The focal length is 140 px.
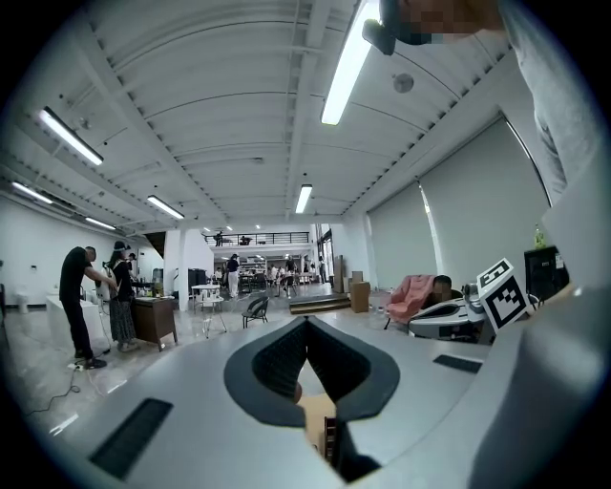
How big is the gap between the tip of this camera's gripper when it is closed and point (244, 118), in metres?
2.074

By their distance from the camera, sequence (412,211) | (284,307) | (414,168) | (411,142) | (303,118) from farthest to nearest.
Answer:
(284,307)
(412,211)
(414,168)
(411,142)
(303,118)

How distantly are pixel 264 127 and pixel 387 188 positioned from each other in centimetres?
249.2

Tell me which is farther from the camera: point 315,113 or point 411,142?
point 411,142

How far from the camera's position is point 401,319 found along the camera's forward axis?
68.83 inches

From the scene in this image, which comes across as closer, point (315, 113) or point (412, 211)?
point (315, 113)

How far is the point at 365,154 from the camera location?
6.675 feet

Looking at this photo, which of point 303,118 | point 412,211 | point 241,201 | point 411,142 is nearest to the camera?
point 303,118

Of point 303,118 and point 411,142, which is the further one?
point 411,142

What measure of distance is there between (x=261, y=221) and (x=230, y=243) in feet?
5.350

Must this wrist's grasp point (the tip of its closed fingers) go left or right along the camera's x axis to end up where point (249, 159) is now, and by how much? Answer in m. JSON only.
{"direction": "left", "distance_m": 0.859}

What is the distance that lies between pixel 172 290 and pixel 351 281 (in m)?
5.849

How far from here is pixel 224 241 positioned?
488.1 cm

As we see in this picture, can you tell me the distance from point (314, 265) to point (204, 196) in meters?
3.939

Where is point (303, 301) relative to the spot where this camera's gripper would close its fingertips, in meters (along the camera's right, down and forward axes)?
(-0.030, 1.567, 3.976)

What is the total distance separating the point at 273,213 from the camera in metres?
4.222

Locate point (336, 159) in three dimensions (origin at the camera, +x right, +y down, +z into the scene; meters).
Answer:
(0.547, -1.469, 2.163)

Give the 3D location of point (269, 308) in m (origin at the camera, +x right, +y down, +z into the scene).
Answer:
(-1.029, 1.859, 4.086)

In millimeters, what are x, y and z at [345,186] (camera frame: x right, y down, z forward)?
(927, -1346, 3028)

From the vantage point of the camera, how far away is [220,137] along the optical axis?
1463 mm

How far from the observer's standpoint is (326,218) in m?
4.566

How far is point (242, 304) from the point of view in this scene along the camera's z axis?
3.879 meters

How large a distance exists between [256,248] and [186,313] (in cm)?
297.2

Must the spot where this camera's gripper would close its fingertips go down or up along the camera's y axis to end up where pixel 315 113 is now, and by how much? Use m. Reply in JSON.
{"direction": "up", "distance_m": 1.627}

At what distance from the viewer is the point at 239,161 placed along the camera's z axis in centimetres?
200.4

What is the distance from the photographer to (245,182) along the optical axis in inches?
101.80

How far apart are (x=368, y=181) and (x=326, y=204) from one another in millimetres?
1347
